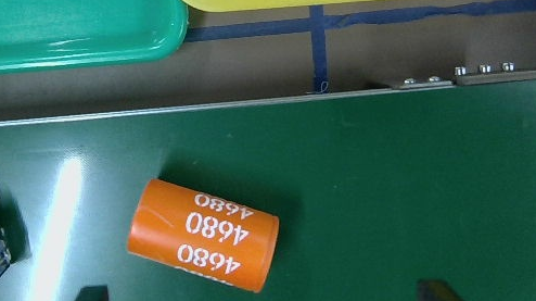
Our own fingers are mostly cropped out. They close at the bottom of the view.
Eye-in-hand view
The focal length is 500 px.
Where's the orange cylinder relative to the claw, left or right?
1: left 2: right
1: left
The orange cylinder: how far in front of the fingers, along the direction the hand points?
1: 0.068 m 2: 0.124 m
2: 0.124 m
